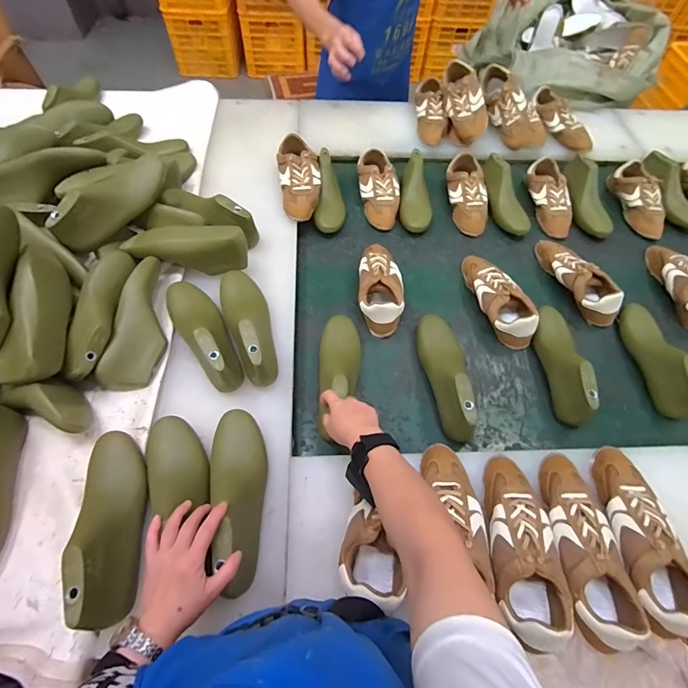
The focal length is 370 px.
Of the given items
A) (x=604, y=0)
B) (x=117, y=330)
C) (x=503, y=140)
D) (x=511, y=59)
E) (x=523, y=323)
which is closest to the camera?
(x=117, y=330)

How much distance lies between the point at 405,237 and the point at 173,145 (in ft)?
2.087

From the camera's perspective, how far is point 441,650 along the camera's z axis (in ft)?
0.812

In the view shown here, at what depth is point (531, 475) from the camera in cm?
60.9

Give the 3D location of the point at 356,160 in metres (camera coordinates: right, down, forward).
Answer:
(0.035, -0.509, 1.032)

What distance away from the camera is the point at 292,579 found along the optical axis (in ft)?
1.739

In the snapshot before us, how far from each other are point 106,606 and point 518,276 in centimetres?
96.5

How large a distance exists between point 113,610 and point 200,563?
0.144 metres

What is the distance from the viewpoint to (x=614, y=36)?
4.213ft

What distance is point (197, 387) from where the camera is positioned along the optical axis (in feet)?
2.154

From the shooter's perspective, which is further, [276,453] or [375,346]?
[375,346]

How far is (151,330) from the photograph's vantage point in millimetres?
671

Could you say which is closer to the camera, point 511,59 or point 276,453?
point 276,453

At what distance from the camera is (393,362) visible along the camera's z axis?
76.4 centimetres

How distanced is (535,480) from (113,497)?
2.098 ft

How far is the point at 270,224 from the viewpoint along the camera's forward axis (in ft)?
2.893

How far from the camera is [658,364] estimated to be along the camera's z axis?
2.417ft

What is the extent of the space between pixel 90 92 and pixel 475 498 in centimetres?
142.0

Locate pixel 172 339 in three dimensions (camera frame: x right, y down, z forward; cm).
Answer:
(-32.6, -0.8, 71.2)

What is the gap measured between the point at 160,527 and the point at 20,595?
0.788 ft

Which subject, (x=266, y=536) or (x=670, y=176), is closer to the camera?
(x=266, y=536)

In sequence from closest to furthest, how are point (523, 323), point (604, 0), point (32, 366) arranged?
point (32, 366)
point (523, 323)
point (604, 0)

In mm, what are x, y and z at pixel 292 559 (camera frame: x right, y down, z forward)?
(-75, 314, 543)
